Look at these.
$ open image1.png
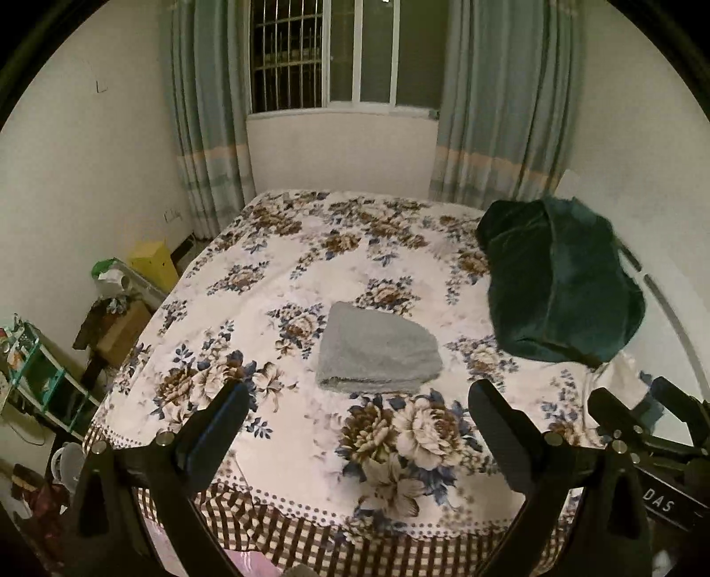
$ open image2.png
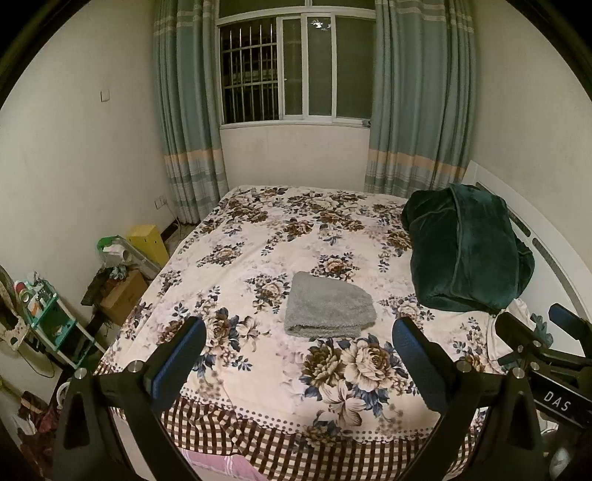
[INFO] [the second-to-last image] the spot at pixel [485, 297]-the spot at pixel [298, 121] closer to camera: the spot at pixel [485, 297]
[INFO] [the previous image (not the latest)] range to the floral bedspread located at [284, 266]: 1.1 metres
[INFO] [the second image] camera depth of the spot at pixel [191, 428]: 0.5 metres
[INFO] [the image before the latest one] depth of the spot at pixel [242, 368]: 0.7 metres
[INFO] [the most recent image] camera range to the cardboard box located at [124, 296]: 1.2 metres
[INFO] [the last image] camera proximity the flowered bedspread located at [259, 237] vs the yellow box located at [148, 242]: the flowered bedspread
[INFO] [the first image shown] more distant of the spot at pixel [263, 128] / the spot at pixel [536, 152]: the spot at pixel [263, 128]
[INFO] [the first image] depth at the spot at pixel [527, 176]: 1.4 metres
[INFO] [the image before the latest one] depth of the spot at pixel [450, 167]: 1.5 metres
